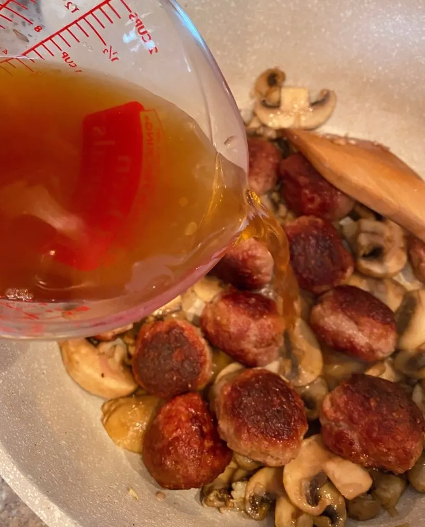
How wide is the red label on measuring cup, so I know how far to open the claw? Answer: 0.8 in
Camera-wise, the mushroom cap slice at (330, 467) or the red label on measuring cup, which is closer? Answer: the red label on measuring cup
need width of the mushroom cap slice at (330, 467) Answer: 1.1 in
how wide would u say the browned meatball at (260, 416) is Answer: 1.4 in
